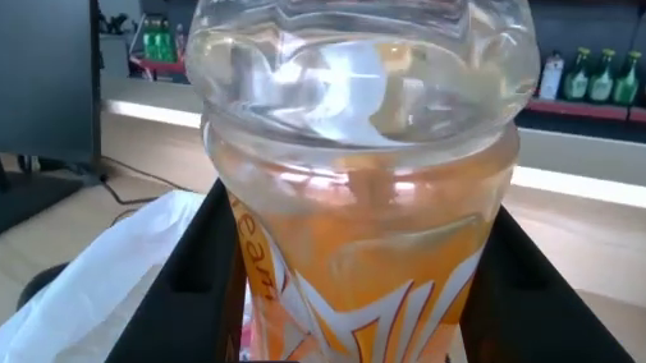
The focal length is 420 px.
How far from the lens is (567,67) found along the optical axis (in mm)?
1770

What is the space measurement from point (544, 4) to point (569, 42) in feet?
0.635

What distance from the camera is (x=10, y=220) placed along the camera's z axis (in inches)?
23.92

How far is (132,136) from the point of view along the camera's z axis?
75.6cm

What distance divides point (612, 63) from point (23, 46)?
1.944m

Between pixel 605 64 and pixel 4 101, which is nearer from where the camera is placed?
pixel 4 101

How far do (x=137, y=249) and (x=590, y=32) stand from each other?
1.951m

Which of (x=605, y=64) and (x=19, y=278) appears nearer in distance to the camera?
(x=19, y=278)

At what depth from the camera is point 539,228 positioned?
502 mm

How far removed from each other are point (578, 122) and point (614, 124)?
4.93 inches

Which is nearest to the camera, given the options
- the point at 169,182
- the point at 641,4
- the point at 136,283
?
the point at 136,283

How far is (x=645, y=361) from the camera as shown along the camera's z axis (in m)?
0.411

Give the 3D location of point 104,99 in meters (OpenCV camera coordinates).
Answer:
(-0.315, -0.119, 0.589)

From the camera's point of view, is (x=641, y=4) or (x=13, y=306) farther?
(x=641, y=4)

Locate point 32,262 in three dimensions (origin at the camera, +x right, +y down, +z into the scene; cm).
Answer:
(-38.0, 10.6, 53.2)

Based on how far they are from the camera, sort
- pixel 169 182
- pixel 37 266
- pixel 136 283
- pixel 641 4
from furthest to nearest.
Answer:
1. pixel 641 4
2. pixel 169 182
3. pixel 37 266
4. pixel 136 283

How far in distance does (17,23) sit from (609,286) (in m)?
0.817

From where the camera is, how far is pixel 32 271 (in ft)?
1.681

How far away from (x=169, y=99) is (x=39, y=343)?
1.142 feet

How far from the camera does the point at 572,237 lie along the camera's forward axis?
49.0 cm

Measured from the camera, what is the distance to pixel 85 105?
1.766 feet

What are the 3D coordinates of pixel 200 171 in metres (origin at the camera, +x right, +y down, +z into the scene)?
(-0.211, -0.016, 0.711)

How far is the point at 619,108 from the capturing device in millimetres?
1638
